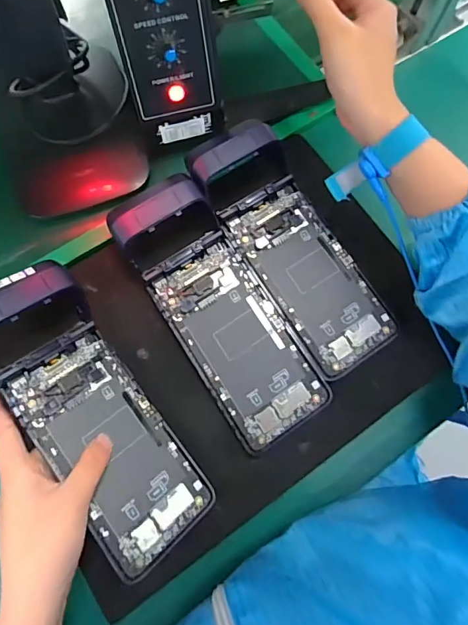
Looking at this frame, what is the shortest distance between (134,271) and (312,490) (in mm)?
233

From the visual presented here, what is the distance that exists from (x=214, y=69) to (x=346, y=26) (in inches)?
4.26

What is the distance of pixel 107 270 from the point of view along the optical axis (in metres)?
0.394

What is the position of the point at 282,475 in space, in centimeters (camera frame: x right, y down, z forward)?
(3.8, 12.0, 37.4)

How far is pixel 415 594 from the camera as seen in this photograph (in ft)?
0.761

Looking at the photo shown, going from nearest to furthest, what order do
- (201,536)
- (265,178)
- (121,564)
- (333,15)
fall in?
(333,15) → (121,564) → (201,536) → (265,178)

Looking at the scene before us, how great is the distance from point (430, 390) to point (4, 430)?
32.8 centimetres

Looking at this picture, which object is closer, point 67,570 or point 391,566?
point 391,566

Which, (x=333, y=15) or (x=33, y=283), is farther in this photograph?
(x=33, y=283)

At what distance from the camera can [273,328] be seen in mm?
379

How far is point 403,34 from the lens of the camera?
438 mm

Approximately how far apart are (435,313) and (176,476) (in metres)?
0.227

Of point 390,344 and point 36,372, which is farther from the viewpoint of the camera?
point 390,344

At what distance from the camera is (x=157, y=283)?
0.383 meters

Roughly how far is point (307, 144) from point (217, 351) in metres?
0.221

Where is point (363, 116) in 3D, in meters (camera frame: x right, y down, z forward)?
(0.092, -0.140, 0.303)

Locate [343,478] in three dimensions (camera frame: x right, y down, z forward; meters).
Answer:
(0.090, 0.130, 0.398)

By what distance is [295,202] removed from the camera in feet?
1.304

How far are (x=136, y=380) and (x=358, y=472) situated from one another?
19.6 centimetres

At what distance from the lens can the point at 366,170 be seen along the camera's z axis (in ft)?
1.066

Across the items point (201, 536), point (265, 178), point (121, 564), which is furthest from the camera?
point (265, 178)

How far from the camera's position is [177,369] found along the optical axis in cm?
38.8

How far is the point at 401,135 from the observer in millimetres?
305
